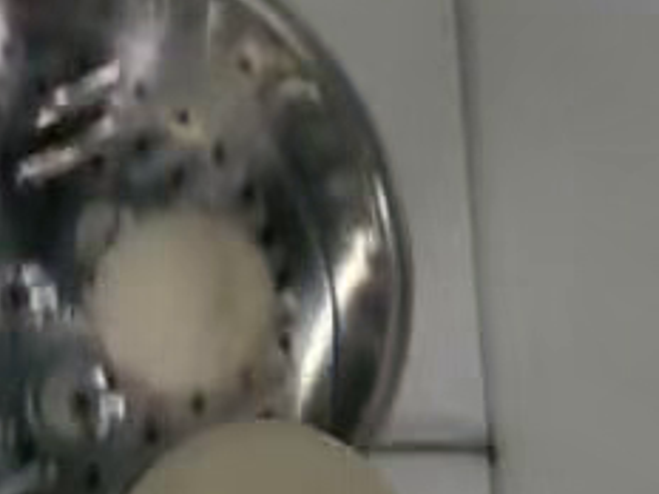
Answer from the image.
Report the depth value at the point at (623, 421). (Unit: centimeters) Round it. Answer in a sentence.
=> The z-distance from the camera to the point at (623, 421) is 49 cm.
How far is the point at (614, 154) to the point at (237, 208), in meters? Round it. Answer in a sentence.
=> The vector from the point at (614, 154) to the point at (237, 208) has a length of 0.24 m.
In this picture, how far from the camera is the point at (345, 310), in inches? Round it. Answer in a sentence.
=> Measured from the camera, the point at (345, 310) is 14 in away.
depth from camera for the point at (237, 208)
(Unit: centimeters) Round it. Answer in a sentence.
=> The point at (237, 208) lies at roughly 39 cm from the camera.
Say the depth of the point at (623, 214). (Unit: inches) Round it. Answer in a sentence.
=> The distance from the camera to the point at (623, 214) is 20 in.
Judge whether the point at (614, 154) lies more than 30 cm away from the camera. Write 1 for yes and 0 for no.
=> 1
